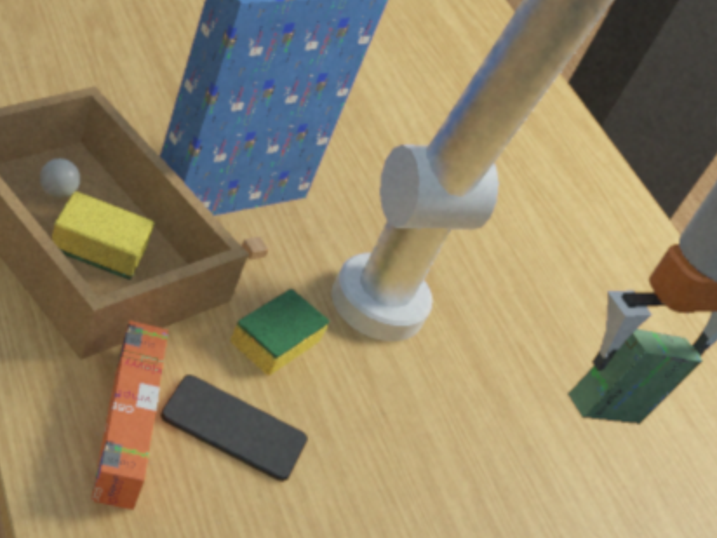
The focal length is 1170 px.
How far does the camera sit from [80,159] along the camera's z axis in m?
1.381

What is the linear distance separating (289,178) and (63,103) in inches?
11.12

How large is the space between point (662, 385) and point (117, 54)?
901 millimetres

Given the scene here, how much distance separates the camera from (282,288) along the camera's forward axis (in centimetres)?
134.7

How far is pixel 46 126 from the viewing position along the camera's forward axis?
52.69 inches

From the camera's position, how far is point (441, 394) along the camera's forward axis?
1.313 m

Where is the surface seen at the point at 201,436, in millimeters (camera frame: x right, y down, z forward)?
(-155, 165, 1145)

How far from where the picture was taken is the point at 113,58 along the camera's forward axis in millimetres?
1550

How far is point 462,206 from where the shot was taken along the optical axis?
1230 millimetres

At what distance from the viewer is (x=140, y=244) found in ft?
4.114

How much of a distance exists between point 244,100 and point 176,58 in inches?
14.32

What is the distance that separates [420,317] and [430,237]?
0.384 feet

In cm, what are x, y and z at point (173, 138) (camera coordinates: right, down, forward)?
(-20.9, -14.7, 131.7)

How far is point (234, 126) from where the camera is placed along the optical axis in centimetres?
129.4

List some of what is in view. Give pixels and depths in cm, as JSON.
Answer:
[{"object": "ball", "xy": [60, 178], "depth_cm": 124.9}, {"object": "sponge", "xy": [279, 331], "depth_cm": 124.6}, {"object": "box", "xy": [636, 378], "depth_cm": 94.7}]
